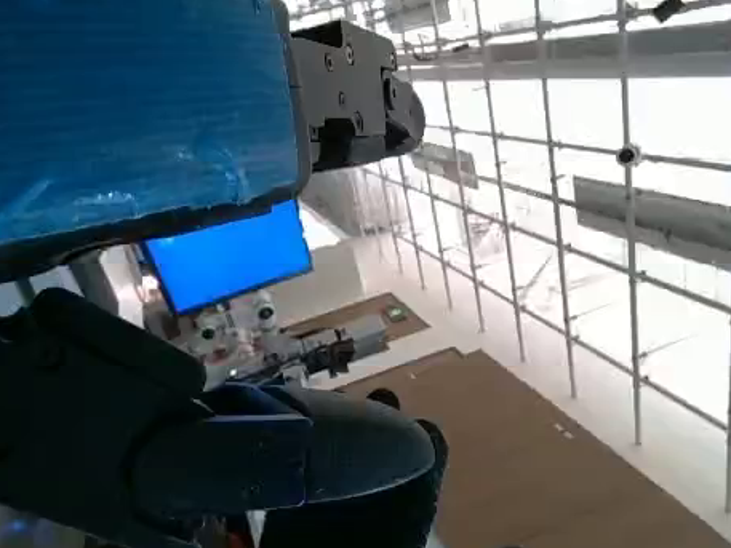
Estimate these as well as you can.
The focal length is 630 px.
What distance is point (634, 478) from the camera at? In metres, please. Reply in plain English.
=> Point (634, 478) sits about 2.68 m away.
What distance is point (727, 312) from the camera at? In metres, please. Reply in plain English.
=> Point (727, 312) sits about 2.78 m away.
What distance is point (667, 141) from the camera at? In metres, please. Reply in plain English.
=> Point (667, 141) sits about 2.81 m away.
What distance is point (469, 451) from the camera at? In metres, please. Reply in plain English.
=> Point (469, 451) sits about 2.94 m away.
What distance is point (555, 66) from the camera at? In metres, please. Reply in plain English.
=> Point (555, 66) sits about 3.23 m away.
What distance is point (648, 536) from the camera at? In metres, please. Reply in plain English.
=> Point (648, 536) sits about 2.39 m away.
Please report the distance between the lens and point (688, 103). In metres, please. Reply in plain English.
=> 2.67 m or so.
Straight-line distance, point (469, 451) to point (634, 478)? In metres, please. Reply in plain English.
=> It's about 0.70 m.
